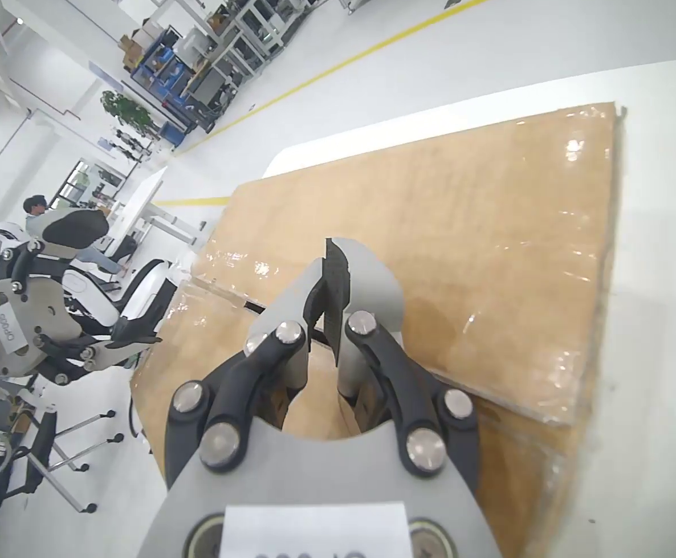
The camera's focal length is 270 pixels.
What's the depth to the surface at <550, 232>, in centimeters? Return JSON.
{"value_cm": 9.1}

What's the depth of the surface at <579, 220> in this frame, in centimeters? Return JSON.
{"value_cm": 8.6}

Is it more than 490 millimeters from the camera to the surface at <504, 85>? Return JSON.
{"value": true}

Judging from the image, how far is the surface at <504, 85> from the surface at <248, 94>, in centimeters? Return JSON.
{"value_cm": 407.7}

